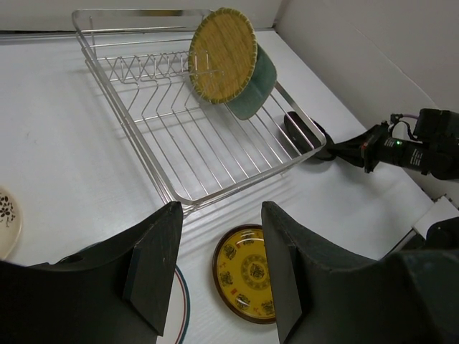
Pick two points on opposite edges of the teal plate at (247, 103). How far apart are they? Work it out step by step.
Physical size: about 12.4 cm
Edge pixels: (238, 117), (270, 59)
Size in pixels = sqrt((270 - 238)^2 + (117 - 59)^2) = 66 px
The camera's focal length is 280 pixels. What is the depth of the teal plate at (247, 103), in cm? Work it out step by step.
Distance = focal length * physical size / size in pixels = 280 * 12.4 / 66 = 52.6 cm
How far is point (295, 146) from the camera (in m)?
0.623
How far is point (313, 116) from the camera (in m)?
0.722
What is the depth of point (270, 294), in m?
0.424
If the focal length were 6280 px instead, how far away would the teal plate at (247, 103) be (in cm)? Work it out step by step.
Distance = focal length * physical size / size in pixels = 6280 * 12.4 / 66 = 1179.9 cm
